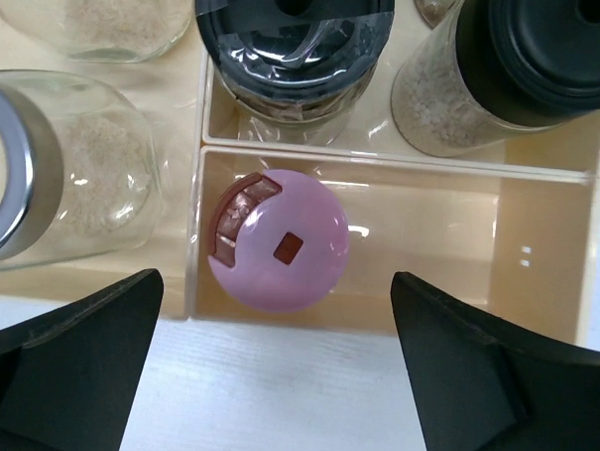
the pink-capped jar @ (280, 253) vs the spot at pixel (406, 237) closest = the pink-capped jar @ (280, 253)
est. distance the wooden tray @ (379, 313) to the pink-capped jar @ (280, 253) = 10.3 centimetres
the wooden tray @ (379, 313) camera range = 20.6 centimetres
